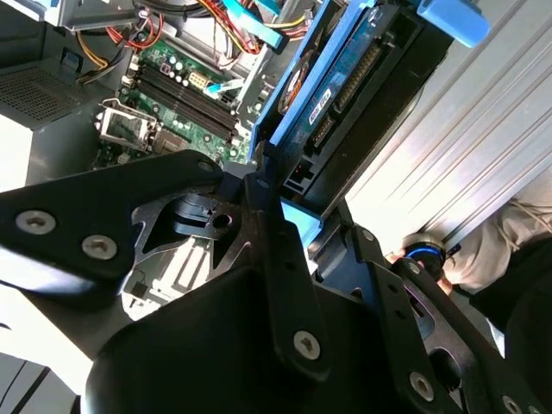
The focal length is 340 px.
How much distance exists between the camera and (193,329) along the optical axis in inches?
2.56

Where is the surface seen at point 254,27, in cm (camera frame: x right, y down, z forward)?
(-1.3, -11.6, 22.0)

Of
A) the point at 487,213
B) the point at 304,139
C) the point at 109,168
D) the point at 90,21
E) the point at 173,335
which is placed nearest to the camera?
the point at 173,335

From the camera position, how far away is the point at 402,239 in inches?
20.29

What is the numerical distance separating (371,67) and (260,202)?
59 millimetres

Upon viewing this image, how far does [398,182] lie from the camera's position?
1.542 feet

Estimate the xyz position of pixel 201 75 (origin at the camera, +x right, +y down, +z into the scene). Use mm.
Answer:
(-88, -155, 406)

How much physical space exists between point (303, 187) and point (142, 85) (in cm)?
36.0

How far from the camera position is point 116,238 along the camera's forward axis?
71mm

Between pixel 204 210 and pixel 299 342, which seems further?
pixel 204 210

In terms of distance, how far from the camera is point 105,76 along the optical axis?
0.432 metres

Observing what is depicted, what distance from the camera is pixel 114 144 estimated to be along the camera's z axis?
0.469 m

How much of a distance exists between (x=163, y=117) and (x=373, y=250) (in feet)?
1.290

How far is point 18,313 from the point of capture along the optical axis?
0.065 meters

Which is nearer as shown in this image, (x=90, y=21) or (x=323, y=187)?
(x=323, y=187)

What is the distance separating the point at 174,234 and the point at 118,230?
34mm

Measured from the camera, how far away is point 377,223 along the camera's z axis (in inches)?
20.03

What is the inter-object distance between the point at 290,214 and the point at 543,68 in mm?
406

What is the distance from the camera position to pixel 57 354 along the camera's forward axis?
0.210ft

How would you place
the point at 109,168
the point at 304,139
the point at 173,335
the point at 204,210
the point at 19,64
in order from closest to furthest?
the point at 173,335 → the point at 109,168 → the point at 204,210 → the point at 304,139 → the point at 19,64

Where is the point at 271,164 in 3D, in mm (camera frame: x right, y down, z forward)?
(-1, -17, 143)

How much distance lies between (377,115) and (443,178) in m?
0.390

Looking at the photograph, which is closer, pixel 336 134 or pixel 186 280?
pixel 336 134
